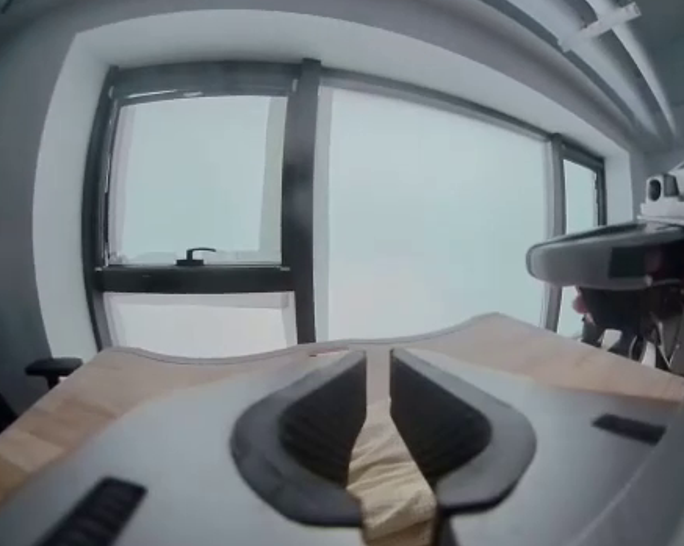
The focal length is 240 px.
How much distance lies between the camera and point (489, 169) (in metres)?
1.08

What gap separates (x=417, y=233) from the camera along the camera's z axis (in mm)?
1063

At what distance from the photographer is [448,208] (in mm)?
1072

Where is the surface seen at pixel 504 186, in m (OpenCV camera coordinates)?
(0.952, -0.490, 1.119)

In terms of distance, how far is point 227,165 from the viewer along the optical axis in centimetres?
86.4

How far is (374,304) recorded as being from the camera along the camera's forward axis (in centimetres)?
108.4

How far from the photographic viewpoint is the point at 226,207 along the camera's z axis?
2.955 ft

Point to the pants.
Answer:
(385,473)

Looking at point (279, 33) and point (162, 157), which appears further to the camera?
point (162, 157)

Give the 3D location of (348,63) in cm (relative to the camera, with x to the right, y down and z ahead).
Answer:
(-0.1, -85.8, 74.5)

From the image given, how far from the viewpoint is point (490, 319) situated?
2.533 feet

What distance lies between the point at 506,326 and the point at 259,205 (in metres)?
1.04

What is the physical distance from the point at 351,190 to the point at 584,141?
1.86 meters

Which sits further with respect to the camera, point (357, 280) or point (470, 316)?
point (470, 316)

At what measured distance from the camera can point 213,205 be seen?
2.919 ft

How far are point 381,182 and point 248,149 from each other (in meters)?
0.59

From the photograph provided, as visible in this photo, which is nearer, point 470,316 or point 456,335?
point 456,335

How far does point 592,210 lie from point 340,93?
2320 millimetres
